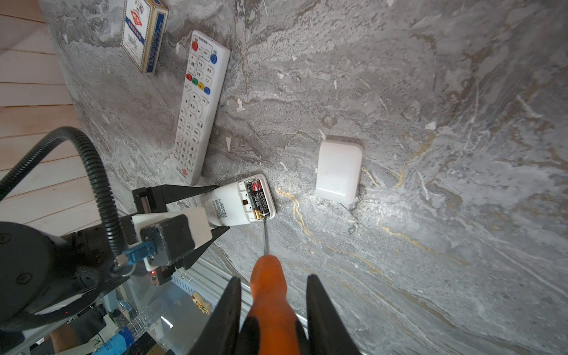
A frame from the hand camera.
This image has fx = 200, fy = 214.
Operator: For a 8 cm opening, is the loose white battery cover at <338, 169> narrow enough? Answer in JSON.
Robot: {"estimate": true}
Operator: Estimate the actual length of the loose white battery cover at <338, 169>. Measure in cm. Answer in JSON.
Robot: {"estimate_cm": 5.3}
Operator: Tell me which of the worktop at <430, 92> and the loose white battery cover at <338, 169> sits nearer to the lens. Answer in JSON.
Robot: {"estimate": "worktop"}
